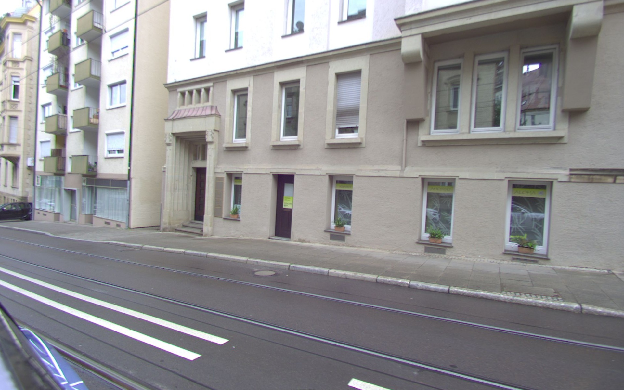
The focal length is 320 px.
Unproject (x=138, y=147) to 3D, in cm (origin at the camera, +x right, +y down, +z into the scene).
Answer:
(-863, -233, 1662)

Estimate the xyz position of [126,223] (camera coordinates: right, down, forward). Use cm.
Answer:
(-912, 143, 1640)

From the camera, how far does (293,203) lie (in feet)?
37.2

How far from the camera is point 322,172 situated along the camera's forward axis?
10.3 m

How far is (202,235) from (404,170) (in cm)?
827

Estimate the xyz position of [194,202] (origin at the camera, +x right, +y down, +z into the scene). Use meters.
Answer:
(-5.17, 0.40, 14.85)

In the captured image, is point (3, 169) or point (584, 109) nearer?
point (584, 109)

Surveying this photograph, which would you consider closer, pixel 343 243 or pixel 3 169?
pixel 343 243

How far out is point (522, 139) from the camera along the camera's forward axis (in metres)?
7.58

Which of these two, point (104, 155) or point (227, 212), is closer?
point (227, 212)

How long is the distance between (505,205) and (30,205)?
3213 centimetres

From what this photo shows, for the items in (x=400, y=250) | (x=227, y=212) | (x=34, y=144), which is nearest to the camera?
(x=400, y=250)

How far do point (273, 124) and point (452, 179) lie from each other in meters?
6.13

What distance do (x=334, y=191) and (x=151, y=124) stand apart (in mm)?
11789

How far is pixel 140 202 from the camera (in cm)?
1682

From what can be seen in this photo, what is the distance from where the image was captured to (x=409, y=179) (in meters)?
8.87

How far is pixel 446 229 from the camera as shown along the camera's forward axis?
891 cm

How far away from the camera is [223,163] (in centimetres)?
1277

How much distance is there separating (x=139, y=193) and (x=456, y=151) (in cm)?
1510

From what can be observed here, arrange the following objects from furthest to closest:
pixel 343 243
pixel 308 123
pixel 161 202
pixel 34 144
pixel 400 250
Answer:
pixel 34 144, pixel 161 202, pixel 308 123, pixel 343 243, pixel 400 250

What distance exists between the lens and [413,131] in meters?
8.96

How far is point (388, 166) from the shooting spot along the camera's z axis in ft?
30.3

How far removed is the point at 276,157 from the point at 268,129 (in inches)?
42.0
